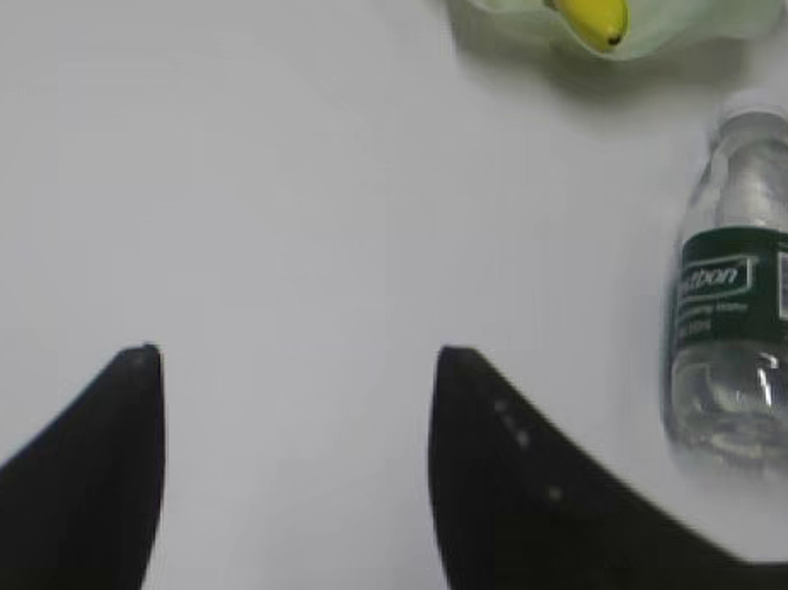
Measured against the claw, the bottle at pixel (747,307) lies right.
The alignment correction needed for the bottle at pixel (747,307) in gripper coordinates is 0.18 m right and 0.08 m down.
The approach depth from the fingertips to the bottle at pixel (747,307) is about 0.19 m.
